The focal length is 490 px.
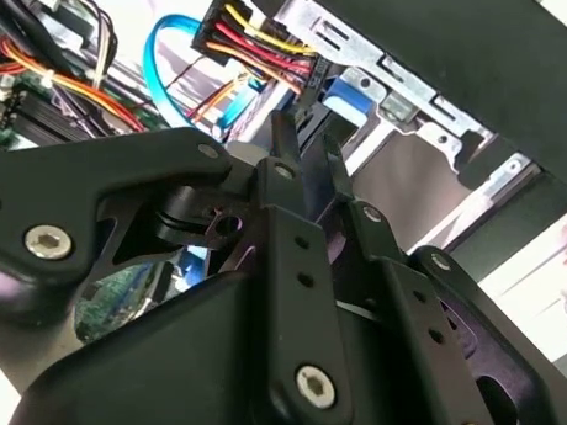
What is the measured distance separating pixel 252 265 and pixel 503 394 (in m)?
0.058

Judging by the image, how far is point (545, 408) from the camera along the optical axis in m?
0.091

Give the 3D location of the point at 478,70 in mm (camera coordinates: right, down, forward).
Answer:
(59, -43, 147)

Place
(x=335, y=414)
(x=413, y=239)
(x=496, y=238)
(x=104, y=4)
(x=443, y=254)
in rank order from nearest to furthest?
(x=335, y=414) < (x=443, y=254) < (x=496, y=238) < (x=413, y=239) < (x=104, y=4)

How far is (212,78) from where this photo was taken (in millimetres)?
332

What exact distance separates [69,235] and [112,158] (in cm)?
2.5

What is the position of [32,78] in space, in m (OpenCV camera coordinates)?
(-0.174, -0.093, 0.324)

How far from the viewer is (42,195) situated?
0.251 feet

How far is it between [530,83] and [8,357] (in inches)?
5.97

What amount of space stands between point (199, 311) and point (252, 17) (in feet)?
0.396

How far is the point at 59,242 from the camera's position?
0.071 metres

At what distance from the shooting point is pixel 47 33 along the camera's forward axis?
0.766 feet

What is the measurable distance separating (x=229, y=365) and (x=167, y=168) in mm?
47

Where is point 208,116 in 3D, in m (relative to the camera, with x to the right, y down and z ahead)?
(-0.045, -0.057, 0.287)

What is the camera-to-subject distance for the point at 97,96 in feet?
0.805

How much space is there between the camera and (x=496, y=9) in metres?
0.137

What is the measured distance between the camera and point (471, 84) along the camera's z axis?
149 millimetres

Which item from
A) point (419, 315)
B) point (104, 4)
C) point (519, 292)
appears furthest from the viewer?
point (519, 292)

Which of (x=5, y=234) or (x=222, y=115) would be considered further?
(x=222, y=115)

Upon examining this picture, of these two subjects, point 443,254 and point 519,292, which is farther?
point 519,292

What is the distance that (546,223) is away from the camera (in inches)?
6.89

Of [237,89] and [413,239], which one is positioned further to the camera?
[237,89]
